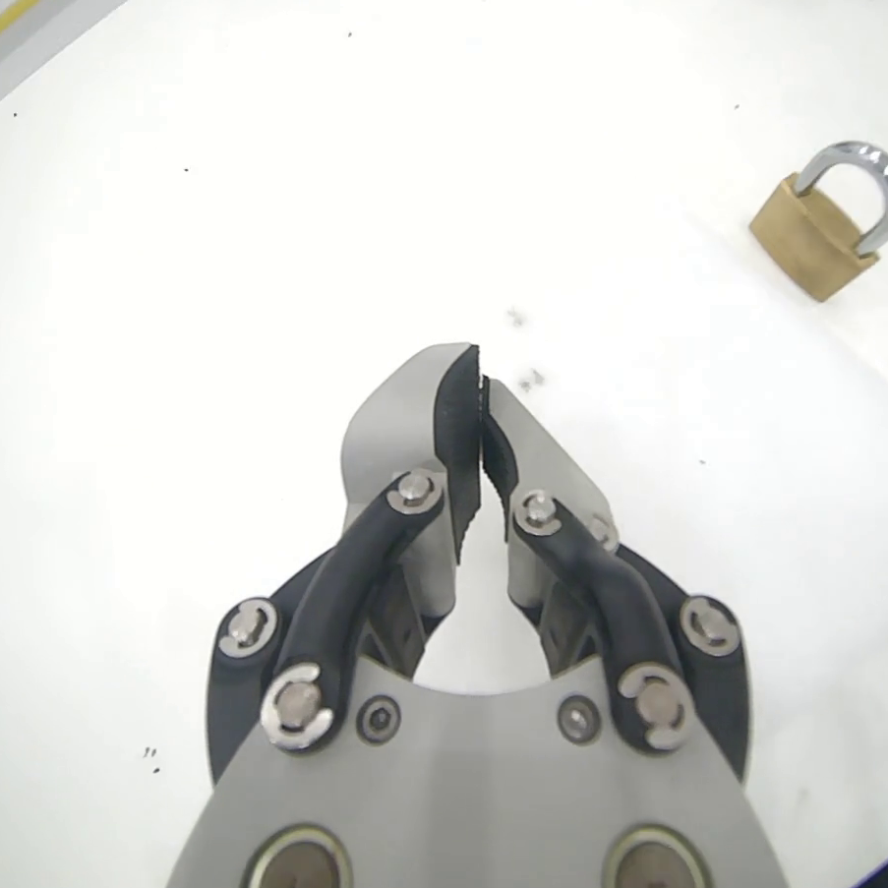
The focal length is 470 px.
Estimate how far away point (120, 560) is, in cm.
20.4
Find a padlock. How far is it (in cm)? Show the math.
Location: (801, 230)
Endpoints: (800, 171), (877, 259)
Size in pixels = √((877 − 800)² + (259 − 171)²) = 117 px
True size ≈ 4.1 cm
Distance from the camera = focal length × true size ÷ size in pixels = 470 × 4.1 ÷ 117 = 16.5 cm
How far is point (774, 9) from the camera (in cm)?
22.4
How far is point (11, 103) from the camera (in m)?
0.282
